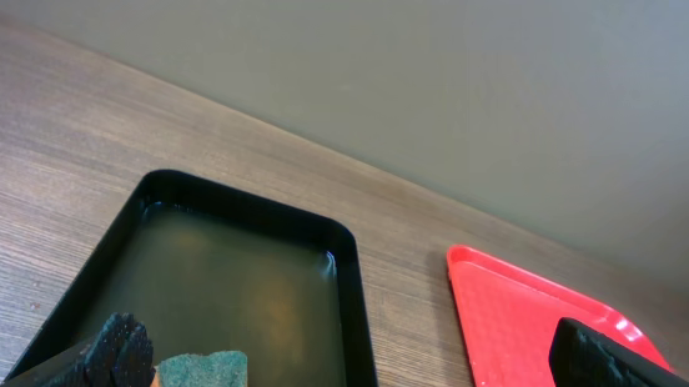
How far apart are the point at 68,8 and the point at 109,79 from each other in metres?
0.114

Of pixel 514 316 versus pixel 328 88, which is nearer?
pixel 514 316

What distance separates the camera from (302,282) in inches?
13.76

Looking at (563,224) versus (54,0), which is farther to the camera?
(563,224)

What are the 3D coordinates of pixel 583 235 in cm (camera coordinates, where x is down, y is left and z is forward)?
(7.3, -42.0, 70.2)

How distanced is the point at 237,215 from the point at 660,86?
61.5 cm

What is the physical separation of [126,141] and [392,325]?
0.318m

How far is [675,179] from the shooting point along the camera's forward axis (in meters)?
0.650

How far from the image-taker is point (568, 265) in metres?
0.632

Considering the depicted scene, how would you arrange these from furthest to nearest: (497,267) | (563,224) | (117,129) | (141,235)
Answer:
(563,224), (497,267), (117,129), (141,235)

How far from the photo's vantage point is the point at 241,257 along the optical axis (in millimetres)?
344

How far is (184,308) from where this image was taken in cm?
28.0

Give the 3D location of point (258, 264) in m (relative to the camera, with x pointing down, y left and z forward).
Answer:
(0.060, 0.073, 0.345)

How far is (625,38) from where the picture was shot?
540 millimetres

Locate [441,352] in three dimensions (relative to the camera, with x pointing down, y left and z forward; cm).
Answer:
(14.0, -8.5, 35.3)

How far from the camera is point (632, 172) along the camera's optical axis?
25.27 inches

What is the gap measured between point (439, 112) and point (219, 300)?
0.420 m

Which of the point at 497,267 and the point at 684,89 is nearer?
the point at 497,267

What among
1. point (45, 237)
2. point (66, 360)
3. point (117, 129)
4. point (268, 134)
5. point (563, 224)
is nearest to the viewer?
point (66, 360)

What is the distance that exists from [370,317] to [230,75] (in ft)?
1.268

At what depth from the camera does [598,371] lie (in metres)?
0.075

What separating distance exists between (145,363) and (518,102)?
597 mm

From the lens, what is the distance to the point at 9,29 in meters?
0.499
